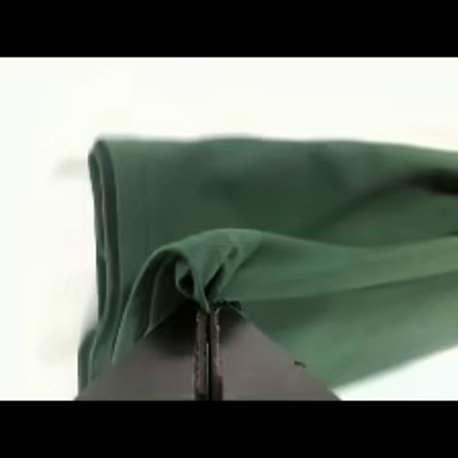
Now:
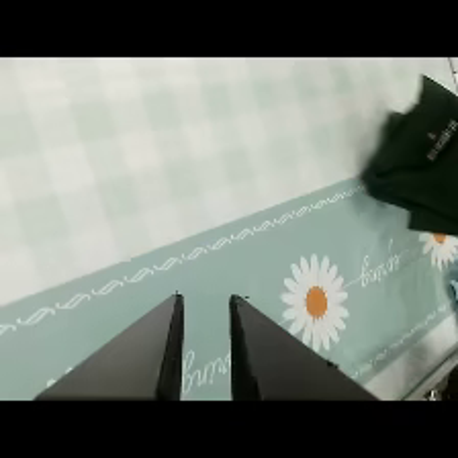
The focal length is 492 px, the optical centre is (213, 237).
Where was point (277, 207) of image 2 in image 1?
out of view
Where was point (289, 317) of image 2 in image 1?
out of view
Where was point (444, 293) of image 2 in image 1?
out of view
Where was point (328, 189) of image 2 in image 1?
out of view
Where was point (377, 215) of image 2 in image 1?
out of view
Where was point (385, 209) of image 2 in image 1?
out of view
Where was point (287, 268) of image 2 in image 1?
out of view
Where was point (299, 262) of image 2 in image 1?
out of view
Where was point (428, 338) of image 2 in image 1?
out of view
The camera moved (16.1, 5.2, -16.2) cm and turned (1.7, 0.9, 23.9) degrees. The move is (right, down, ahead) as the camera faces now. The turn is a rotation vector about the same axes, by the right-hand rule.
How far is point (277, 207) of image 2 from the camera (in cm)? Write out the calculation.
In image 1: out of view, so can't triangulate
Depth by eye ≈ 59.1 cm
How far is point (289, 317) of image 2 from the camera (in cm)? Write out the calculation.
In image 1: out of view, so can't triangulate
Depth by eye ≈ 58.1 cm
